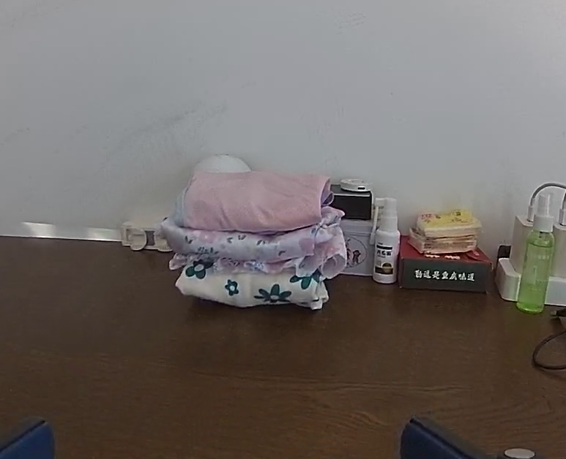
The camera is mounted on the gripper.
<question>Quick one: depth of the point at column 492, row 138 in centimetres?</question>
<answer>It's 65 centimetres away.</answer>
<question>Tell me how far it is between the point at column 144, row 181 and the point at column 134, row 311. Answer in centimetres.</question>
<answer>Around 28 centimetres.</answer>
<question>The point at column 134, row 311 and the point at column 24, row 385: which one is nearer to the camera?</question>
<answer>The point at column 24, row 385 is closer to the camera.</answer>
<question>What's the distance from my viewpoint to the point at column 144, row 181 in centimetres?</question>
<answer>I'd say 76 centimetres.</answer>
<question>Please tell me the depth of the point at column 15, row 164 as seen from the camera. Answer in centimetres.</question>
<answer>Looks like 79 centimetres.</answer>
<question>Give me the depth of the point at column 180, row 121. Answer in centimetres.</question>
<answer>It's about 73 centimetres away.</answer>
<question>What is the Euclidean distance between the point at column 492, row 138 and the point at column 217, row 139 in centimetres?</question>
<answer>Just about 36 centimetres.</answer>
